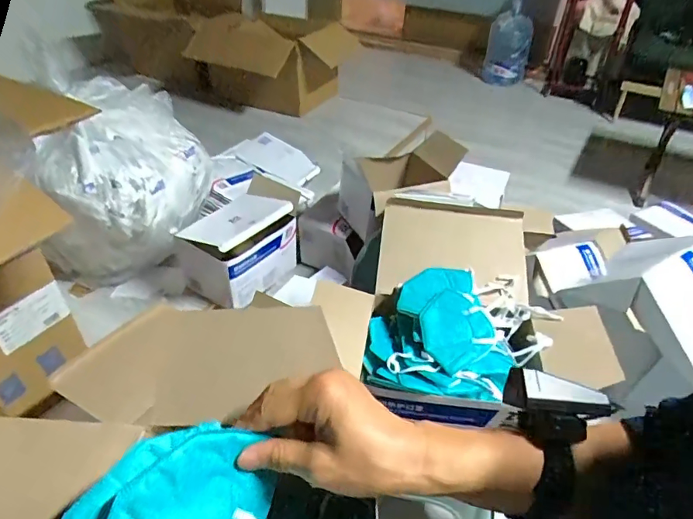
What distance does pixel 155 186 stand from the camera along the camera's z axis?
1.089 meters

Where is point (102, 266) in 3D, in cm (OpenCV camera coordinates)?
(-60.7, 1.6, 116.4)

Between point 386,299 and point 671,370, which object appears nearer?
point 386,299

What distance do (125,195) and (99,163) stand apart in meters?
0.086

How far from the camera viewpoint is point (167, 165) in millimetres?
1133

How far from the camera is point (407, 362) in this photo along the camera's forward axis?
659 mm

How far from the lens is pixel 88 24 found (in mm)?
2181

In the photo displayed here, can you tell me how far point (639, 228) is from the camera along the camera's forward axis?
1.383 m

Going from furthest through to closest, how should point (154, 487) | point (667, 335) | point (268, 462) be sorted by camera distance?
point (667, 335) > point (268, 462) > point (154, 487)

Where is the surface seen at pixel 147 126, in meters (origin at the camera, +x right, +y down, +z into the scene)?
(-0.485, -0.324, 1.139)

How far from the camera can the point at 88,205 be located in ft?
3.400

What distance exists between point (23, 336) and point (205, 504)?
2.414ft

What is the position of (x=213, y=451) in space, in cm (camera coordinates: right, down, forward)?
(-8.9, 12.8, 31.1)

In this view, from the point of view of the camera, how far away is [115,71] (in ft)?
7.442

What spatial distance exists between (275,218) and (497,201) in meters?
0.716

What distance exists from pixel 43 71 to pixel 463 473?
1.191 metres

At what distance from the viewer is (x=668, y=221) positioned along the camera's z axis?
1522mm

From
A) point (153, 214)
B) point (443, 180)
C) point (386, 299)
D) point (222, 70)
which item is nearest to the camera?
point (386, 299)

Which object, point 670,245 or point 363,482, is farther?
point 670,245

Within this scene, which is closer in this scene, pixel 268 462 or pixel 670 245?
pixel 268 462

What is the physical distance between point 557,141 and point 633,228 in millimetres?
991

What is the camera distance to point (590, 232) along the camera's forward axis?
134.7cm

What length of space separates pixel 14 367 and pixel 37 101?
488 mm
